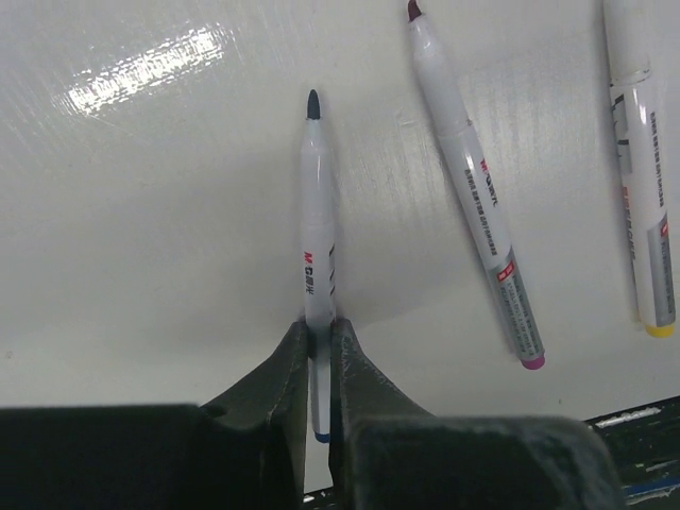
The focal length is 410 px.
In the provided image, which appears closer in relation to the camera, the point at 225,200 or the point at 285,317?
the point at 225,200

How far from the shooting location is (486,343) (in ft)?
0.52

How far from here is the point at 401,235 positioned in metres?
0.13

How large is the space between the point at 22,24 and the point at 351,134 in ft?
0.27

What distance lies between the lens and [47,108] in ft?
0.35

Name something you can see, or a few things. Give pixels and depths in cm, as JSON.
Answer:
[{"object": "yellow-ended pen", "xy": [643, 181], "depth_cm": 12.1}, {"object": "blue-tipped pen", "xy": [318, 255], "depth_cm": 12.6}, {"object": "shiny white table", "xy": [138, 213], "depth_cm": 12.2}, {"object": "pink-ended pen", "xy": [478, 191], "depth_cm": 11.8}]

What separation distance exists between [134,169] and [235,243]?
0.04 m

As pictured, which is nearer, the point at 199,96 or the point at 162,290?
the point at 199,96

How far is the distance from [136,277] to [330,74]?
88 millimetres

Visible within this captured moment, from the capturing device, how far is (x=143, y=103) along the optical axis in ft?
0.35

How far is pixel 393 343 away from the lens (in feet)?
0.51

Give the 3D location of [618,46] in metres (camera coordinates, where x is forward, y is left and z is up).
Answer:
(0.104, -0.070, 0.054)

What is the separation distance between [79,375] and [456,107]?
0.527ft

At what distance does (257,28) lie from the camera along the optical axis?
10.0 cm

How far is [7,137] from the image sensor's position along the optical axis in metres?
0.11

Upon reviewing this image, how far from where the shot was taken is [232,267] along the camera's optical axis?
5.26 inches

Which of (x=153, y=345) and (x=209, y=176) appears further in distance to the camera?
(x=153, y=345)

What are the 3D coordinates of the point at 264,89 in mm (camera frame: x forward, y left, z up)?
(107, 21, 44)
